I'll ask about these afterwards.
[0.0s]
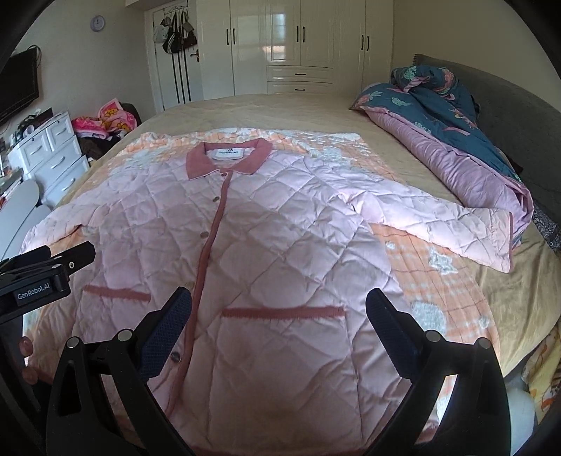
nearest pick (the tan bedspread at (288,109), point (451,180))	point (451,180)
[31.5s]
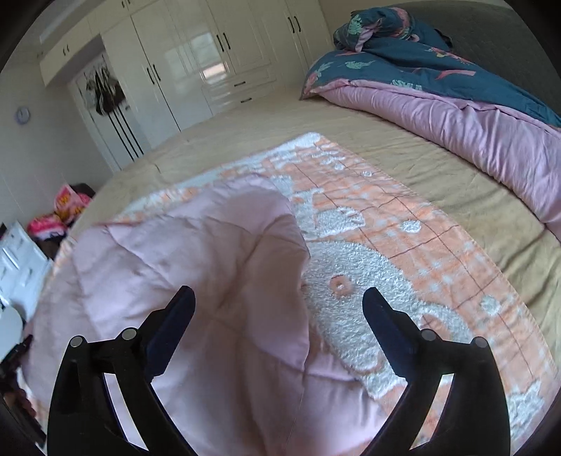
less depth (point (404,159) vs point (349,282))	point (349,282)
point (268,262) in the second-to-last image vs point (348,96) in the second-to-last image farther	point (348,96) in the second-to-last image
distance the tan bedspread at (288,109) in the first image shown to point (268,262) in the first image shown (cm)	102.0
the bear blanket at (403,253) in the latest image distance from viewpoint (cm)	19.9
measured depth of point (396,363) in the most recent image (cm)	6.3
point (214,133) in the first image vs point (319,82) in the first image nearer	point (214,133) in the first image
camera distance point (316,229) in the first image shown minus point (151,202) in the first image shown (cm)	-6.9
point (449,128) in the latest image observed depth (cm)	28.0
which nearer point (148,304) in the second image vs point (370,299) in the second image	point (370,299) in the second image
